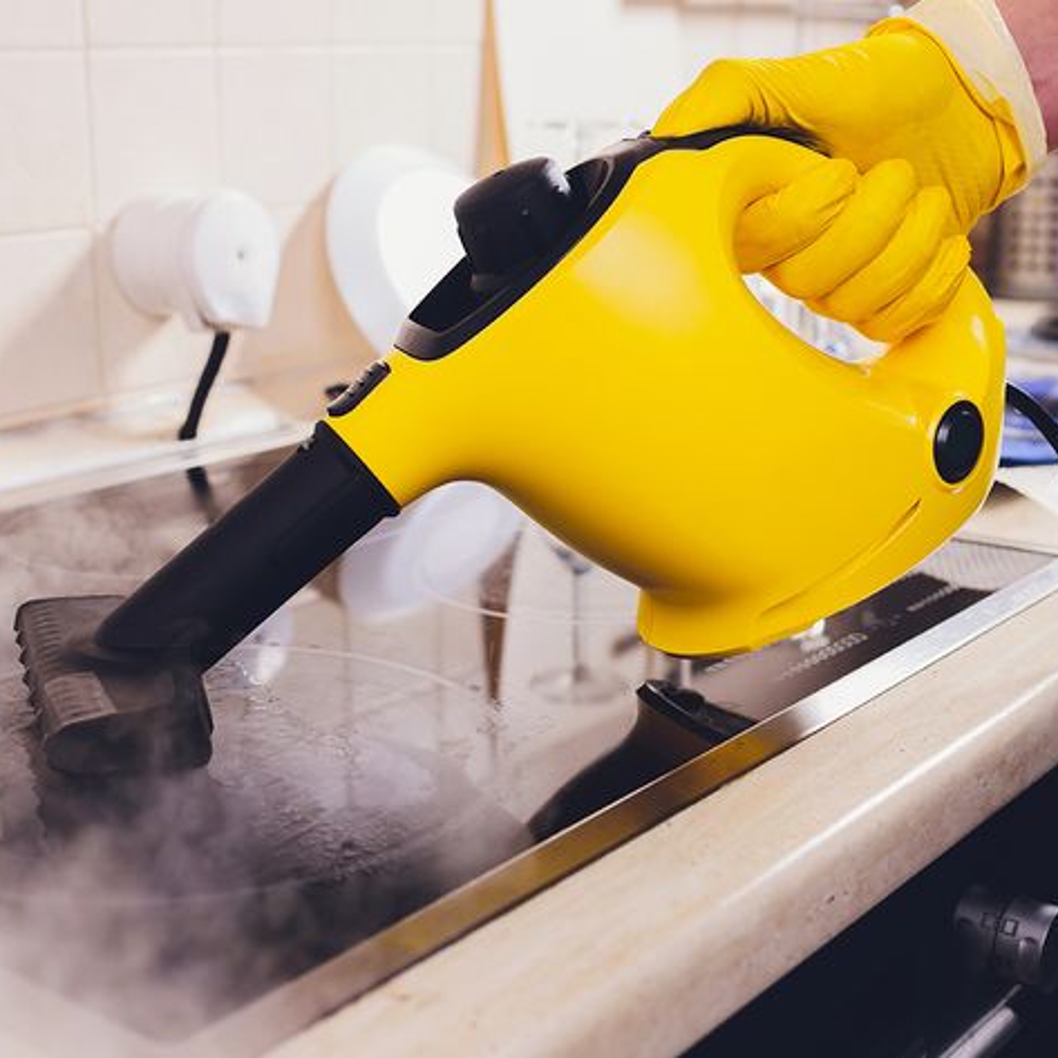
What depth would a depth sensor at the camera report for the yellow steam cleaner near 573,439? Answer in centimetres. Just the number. 113.5
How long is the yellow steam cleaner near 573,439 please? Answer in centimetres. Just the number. 44.2
